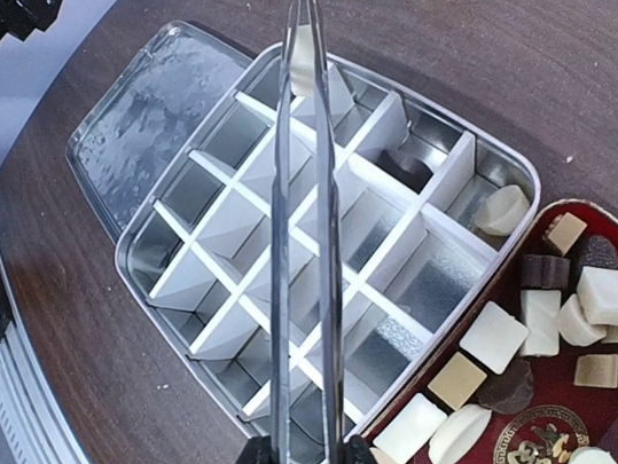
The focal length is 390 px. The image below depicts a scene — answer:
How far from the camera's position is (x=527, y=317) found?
6.72 inches

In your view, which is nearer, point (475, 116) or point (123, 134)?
point (475, 116)

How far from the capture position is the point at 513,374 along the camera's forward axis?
0.163 metres

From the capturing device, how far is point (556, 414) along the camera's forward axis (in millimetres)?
162

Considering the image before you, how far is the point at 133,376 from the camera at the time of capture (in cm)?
26.7

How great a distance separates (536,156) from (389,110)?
9.6 cm

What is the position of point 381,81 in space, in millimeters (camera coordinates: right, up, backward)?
(38, 79, -192)

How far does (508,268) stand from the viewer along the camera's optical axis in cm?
18.0

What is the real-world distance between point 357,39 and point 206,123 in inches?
5.33

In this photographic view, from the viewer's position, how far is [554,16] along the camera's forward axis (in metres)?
0.219

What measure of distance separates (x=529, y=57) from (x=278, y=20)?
0.210m

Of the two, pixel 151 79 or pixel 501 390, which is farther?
pixel 151 79

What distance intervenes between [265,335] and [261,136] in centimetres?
12.6

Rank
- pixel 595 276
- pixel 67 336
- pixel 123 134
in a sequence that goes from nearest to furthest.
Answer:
pixel 595 276 < pixel 67 336 < pixel 123 134

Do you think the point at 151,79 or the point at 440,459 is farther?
the point at 151,79

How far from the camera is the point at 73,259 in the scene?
12.92 inches

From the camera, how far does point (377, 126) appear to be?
19.4 cm

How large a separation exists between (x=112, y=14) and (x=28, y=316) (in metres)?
0.415

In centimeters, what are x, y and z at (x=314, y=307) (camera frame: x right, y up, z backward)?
(0.3, -4.4, -22.4)

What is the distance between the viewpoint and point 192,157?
0.231 m

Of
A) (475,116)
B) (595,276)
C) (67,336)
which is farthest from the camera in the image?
(67,336)

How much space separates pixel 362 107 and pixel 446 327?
0.471ft

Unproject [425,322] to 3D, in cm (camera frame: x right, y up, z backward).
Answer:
(6.4, -4.9, -20.2)
